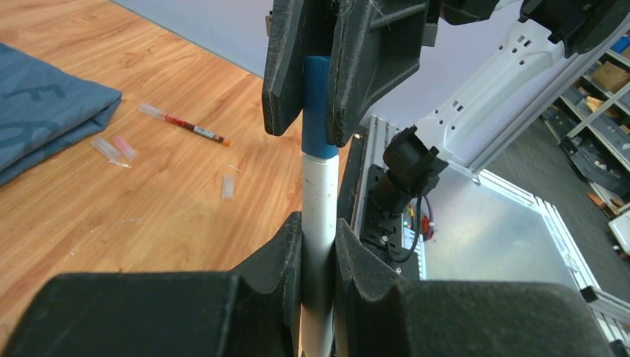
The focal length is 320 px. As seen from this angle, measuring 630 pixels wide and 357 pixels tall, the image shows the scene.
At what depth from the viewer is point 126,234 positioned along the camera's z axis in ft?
1.151

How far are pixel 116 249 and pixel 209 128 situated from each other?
250 mm

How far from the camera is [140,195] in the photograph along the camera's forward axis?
15.39 inches

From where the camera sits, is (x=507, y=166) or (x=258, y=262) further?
(x=507, y=166)

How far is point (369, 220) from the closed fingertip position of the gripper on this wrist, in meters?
0.384

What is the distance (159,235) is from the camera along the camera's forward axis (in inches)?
14.43

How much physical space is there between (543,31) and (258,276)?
17.82 inches

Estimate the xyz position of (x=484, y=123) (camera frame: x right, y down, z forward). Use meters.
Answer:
(0.383, -0.135, 0.745)

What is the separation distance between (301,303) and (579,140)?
5.392 meters

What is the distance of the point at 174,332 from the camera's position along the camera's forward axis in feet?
0.101

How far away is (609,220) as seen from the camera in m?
3.377

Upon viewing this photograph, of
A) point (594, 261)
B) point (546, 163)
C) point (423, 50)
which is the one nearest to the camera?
point (423, 50)

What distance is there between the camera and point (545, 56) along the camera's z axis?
0.375 metres

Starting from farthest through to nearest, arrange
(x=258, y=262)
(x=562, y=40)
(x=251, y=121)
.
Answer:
(x=251, y=121) > (x=562, y=40) > (x=258, y=262)

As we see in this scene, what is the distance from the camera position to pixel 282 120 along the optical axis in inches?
3.40

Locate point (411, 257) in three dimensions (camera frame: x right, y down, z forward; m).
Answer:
(0.144, 0.120, 0.509)

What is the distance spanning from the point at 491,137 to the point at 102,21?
2.830ft

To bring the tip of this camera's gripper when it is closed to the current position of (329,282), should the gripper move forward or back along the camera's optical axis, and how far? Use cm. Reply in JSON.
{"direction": "back", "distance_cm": 3.5}

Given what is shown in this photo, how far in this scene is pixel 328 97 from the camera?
79 millimetres

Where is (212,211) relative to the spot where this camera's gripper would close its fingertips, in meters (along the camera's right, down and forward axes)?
(-0.141, 0.020, 0.270)

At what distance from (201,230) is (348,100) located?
1.179ft

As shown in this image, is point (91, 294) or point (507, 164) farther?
point (507, 164)

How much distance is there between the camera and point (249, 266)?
0.275 ft

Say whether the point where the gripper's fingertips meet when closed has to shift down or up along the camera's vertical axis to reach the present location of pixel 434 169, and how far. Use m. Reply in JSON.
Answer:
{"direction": "up", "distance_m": 0.036}

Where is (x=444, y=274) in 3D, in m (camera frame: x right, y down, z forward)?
(0.201, 0.151, 0.519)

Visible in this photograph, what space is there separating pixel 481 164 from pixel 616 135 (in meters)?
4.536

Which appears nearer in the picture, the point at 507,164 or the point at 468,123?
the point at 468,123
